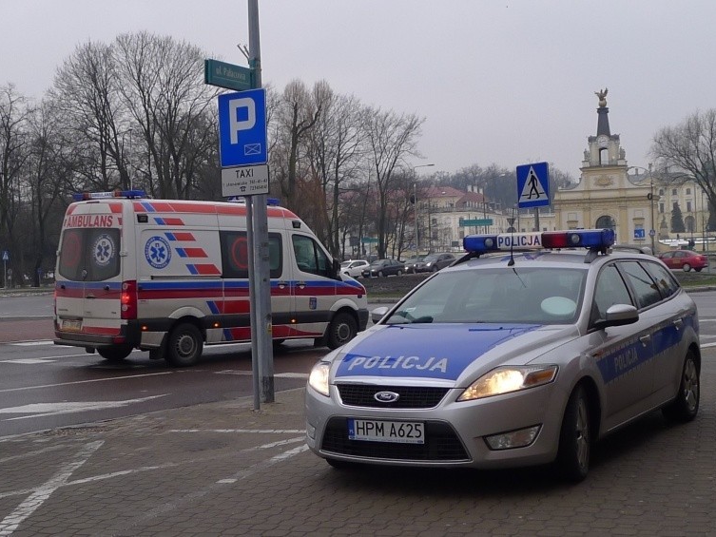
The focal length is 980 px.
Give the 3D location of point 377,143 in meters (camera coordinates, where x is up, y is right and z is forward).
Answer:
(9.45, 1.50, 73.43)

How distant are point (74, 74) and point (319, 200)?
53.7 feet

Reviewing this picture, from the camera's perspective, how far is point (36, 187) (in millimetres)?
72144

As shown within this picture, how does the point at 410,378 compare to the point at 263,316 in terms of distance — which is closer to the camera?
the point at 410,378

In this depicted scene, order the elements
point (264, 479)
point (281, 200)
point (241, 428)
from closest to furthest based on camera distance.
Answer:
1. point (264, 479)
2. point (241, 428)
3. point (281, 200)

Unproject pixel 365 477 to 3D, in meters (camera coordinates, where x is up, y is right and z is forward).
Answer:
(-1.46, 0.05, 6.80)

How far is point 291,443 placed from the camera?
830 cm

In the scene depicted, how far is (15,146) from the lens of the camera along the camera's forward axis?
6883 cm

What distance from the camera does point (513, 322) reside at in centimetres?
700

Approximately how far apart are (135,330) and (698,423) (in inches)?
357

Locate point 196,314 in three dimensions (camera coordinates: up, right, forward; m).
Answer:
(-0.74, -2.61, 15.77)

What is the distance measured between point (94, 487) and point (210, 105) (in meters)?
53.6

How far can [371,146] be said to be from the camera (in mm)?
72810

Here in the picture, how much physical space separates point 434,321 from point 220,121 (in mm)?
3855

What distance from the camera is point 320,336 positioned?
17.7 metres

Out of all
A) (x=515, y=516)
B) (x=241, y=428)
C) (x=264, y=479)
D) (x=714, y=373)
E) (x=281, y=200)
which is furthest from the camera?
(x=281, y=200)

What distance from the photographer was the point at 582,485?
251 inches

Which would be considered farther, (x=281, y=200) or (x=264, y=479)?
(x=281, y=200)

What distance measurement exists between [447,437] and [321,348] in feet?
42.5

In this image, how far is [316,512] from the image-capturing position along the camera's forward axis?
6.00m

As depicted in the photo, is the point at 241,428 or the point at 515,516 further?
the point at 241,428

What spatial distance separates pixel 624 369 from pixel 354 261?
2596 inches

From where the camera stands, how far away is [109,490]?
6861 millimetres
